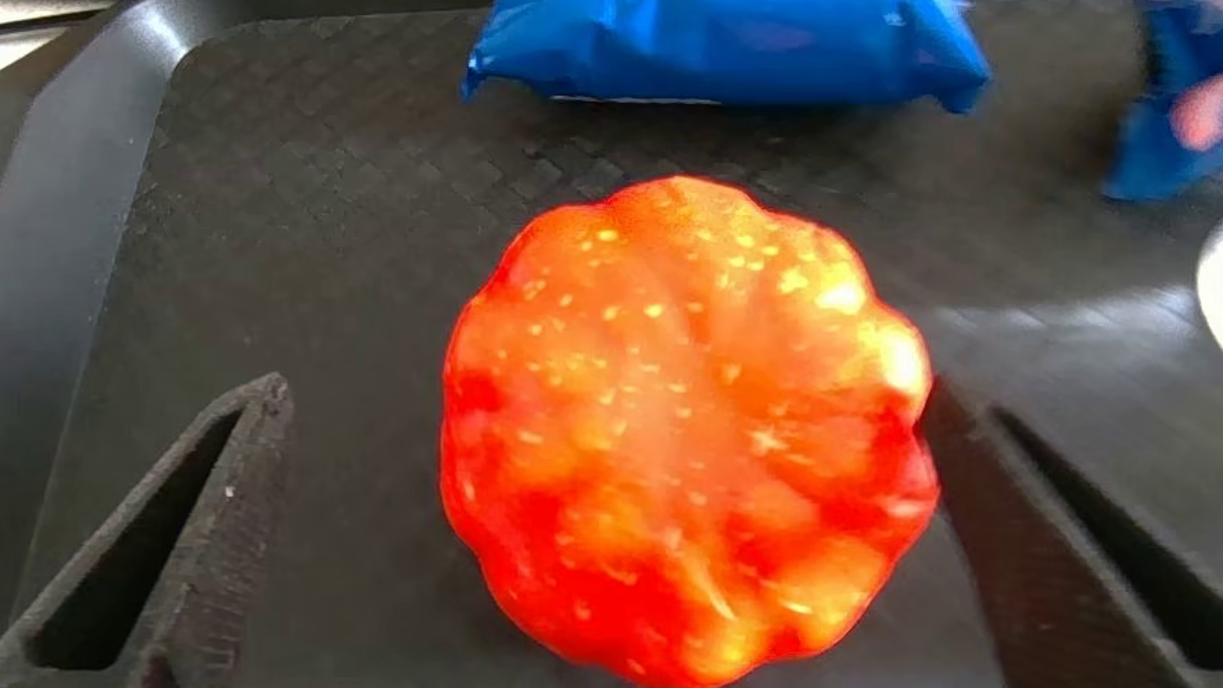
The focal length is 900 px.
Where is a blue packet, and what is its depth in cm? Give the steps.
Position in the image: (720, 14)
Opposite edges: (493, 6), (963, 19)
Span in pixels = √((963 - 493)² + (19 - 6)²) = 470 px
Real span ≈ 11.1 cm
Distance from the camera = focal length · real span / span in pixels = 900 · 11.1 / 470 = 21.3 cm
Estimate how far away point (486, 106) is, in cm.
24.0
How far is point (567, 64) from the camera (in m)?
0.219
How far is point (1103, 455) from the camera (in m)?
0.185
